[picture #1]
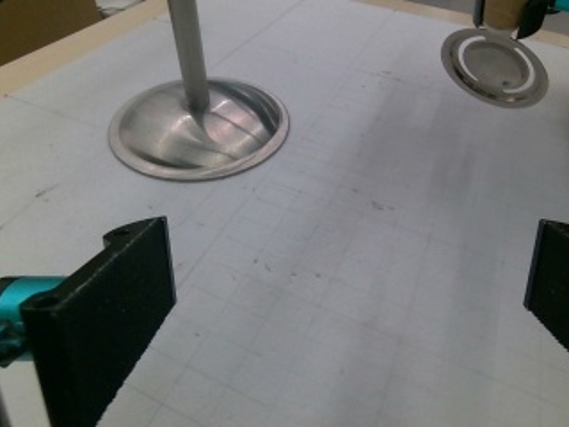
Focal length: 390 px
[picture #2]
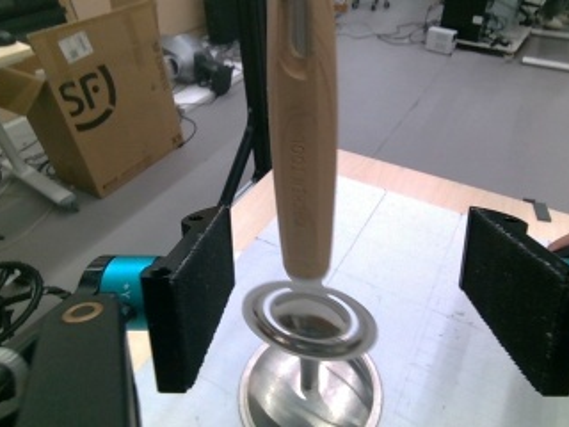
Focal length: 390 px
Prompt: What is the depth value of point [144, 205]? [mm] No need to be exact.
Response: Somewhere near 1624 millimetres.

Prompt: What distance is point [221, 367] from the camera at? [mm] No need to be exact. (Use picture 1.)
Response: It's roughly 196 millimetres from the lens.

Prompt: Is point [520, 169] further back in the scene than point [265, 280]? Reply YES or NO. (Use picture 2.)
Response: YES

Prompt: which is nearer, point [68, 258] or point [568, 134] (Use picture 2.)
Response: Point [68, 258] is nearer the lens.

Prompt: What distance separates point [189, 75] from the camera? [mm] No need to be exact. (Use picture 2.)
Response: Depth: 2342 millimetres.

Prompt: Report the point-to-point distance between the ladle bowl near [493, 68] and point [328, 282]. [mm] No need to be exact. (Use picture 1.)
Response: 180 millimetres or so.

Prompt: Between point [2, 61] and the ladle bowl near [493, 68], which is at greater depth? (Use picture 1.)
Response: Probably point [2, 61].

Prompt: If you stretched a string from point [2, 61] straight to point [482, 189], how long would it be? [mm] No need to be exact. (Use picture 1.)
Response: roughly 1675 millimetres

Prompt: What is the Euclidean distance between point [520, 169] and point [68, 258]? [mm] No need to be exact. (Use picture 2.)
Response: Somewhere around 1881 millimetres.

